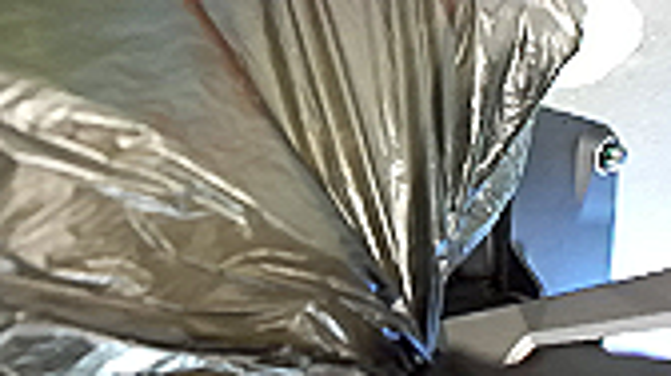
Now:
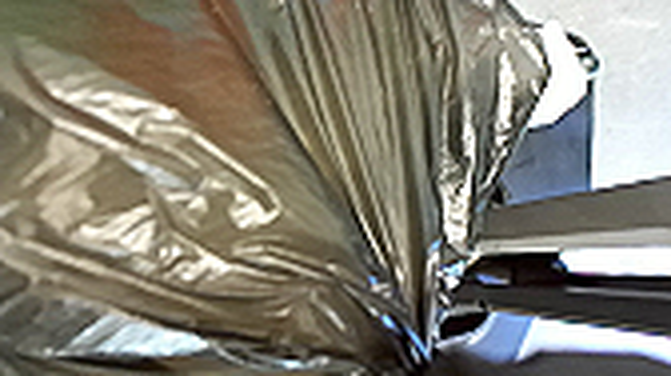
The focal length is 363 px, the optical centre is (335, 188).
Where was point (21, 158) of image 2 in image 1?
out of view
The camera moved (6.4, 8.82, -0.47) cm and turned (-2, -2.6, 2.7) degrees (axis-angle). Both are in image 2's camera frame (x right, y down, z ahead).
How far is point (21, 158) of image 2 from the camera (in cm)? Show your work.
In image 1: out of view, so can't triangulate
Estimated depth ≈ 11.3 cm
